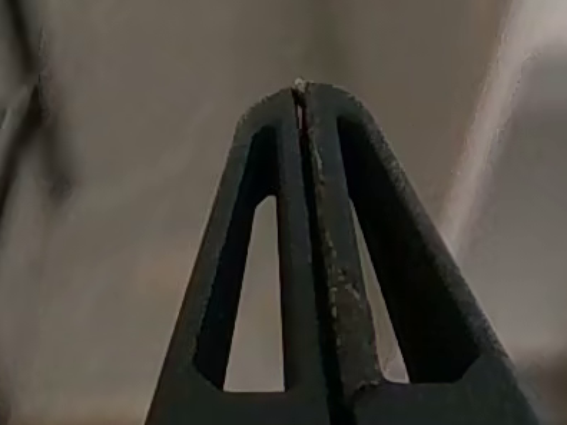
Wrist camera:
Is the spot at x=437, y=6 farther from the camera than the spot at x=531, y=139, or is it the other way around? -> the spot at x=531, y=139
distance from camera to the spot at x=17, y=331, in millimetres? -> 977 millimetres
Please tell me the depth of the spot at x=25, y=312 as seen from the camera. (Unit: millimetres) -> 992 millimetres
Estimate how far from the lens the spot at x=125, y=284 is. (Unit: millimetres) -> 1036 millimetres
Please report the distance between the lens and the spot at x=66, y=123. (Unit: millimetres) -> 1210 millimetres
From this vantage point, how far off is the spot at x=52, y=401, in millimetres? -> 922 millimetres
